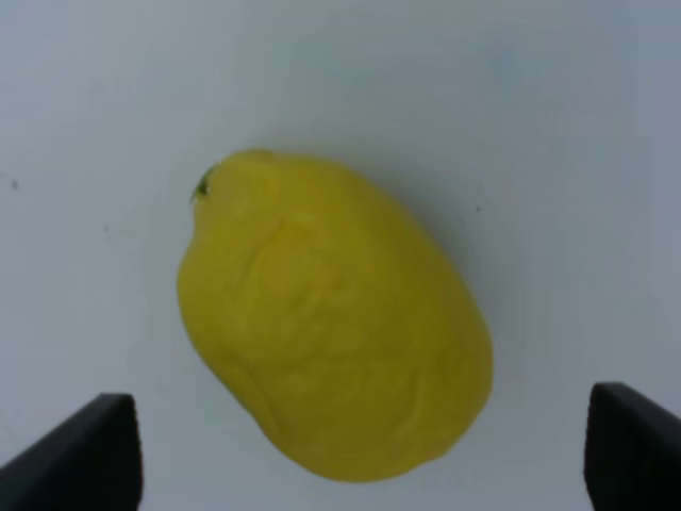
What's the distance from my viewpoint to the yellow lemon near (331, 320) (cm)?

14.4 centimetres

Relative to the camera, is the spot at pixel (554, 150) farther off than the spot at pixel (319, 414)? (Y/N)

Y

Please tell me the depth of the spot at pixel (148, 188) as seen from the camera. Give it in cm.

18.5 centimetres

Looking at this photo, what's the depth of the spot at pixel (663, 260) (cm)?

21.2 centimetres

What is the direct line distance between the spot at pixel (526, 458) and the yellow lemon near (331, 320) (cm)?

12.2 centimetres

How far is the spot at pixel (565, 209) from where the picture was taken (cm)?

20.3 centimetres

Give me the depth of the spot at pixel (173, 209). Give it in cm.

18.7 centimetres

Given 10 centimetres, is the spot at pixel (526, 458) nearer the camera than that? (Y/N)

N

